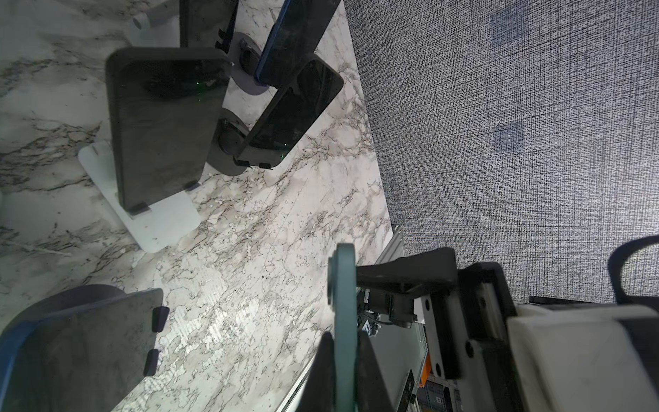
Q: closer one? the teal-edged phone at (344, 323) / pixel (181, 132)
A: teal-edged phone at (344, 323)
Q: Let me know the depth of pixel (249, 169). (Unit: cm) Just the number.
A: 37.0
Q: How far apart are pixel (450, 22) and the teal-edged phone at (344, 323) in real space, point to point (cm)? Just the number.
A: 73.4
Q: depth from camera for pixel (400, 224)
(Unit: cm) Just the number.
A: 84.1
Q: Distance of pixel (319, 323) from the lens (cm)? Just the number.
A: 47.0
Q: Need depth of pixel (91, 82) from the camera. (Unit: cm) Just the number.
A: 24.1
